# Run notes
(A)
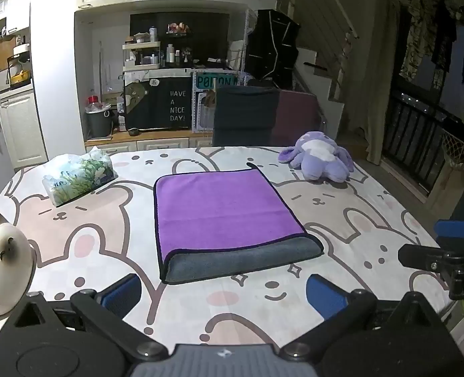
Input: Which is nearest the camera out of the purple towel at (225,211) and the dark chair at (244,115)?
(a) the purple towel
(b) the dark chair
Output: a
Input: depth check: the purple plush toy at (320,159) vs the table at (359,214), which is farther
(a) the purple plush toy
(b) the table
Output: a
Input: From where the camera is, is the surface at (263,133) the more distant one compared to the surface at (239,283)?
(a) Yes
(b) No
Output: a
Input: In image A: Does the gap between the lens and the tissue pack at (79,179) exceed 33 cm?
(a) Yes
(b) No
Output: a
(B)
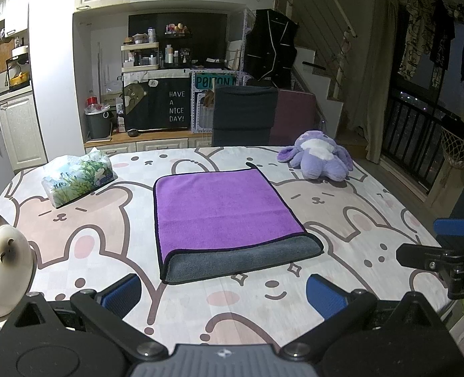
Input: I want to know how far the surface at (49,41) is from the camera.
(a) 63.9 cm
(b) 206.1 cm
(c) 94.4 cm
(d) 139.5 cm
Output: d
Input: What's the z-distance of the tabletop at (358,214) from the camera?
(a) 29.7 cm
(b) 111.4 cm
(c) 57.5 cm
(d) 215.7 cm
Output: c
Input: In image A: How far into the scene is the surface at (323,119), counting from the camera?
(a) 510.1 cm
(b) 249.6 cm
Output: b
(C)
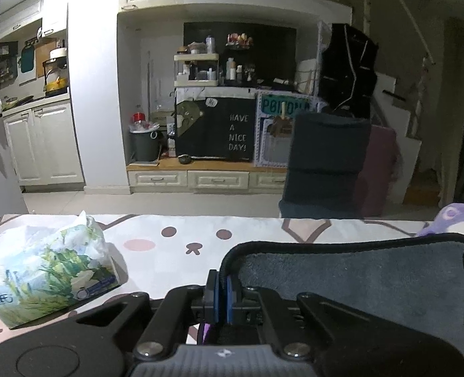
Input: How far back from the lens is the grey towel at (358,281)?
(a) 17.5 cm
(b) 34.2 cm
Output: a
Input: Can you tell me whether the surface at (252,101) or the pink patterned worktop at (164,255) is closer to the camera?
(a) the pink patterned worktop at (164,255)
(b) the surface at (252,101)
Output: a
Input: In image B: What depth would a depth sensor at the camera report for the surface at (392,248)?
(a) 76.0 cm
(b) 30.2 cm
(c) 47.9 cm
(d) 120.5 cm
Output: c
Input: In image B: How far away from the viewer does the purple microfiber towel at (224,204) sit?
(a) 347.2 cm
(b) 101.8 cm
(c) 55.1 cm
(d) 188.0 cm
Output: c
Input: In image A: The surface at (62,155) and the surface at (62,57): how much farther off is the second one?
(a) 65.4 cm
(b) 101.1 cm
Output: b
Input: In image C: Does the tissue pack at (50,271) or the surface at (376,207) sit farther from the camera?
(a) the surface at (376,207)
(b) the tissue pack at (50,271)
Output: a
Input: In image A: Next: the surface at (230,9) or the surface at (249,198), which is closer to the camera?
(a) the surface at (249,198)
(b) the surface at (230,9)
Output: a
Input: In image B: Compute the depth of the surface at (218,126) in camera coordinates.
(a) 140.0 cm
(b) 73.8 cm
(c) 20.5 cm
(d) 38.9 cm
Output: a
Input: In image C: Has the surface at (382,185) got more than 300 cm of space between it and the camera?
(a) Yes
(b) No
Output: b
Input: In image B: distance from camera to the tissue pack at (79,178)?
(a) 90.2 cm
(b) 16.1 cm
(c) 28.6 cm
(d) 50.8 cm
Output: d
